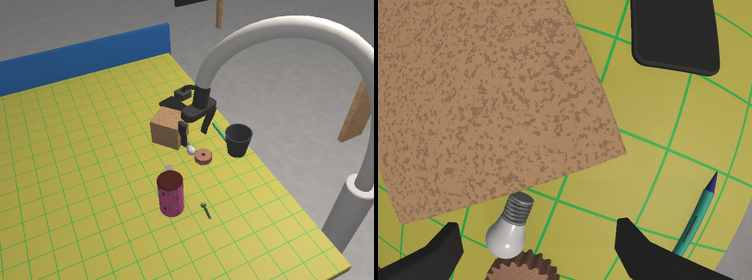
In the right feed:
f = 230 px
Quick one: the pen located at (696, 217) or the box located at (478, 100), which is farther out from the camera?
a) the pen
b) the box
a) the pen
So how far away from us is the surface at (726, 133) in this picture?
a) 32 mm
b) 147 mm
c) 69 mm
b) 147 mm
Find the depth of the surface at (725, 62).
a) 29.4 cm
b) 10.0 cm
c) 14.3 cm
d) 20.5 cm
c) 14.3 cm
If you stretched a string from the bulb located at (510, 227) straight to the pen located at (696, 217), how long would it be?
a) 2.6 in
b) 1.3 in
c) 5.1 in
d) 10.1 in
c) 5.1 in
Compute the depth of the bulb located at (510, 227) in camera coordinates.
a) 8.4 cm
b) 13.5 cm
b) 13.5 cm
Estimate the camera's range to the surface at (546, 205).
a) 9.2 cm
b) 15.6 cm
b) 15.6 cm
